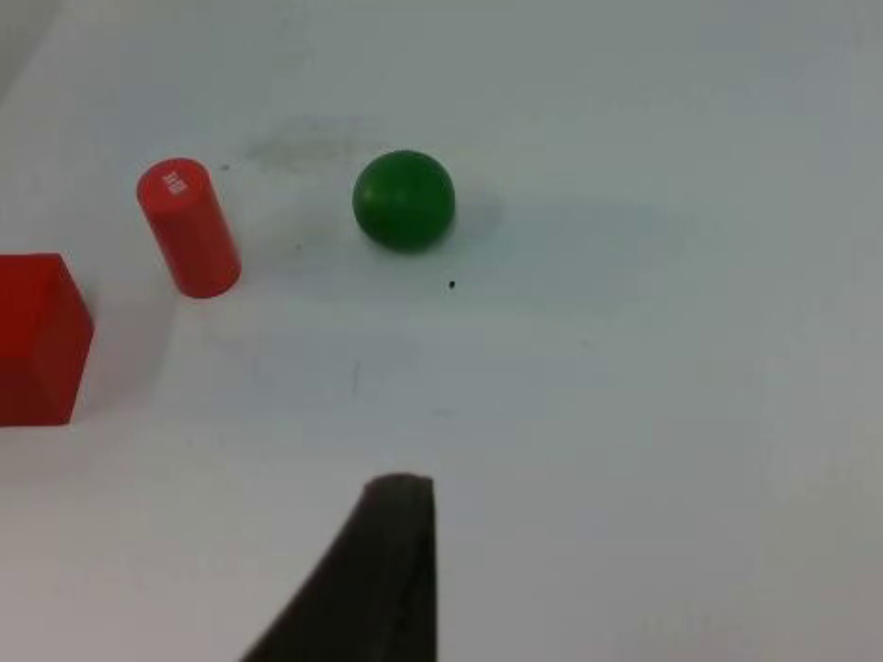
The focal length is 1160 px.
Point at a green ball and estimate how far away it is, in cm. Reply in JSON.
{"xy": [402, 191], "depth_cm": 48.6}
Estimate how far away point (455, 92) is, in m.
0.577
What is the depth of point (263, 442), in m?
0.450
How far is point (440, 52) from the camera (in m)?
0.597
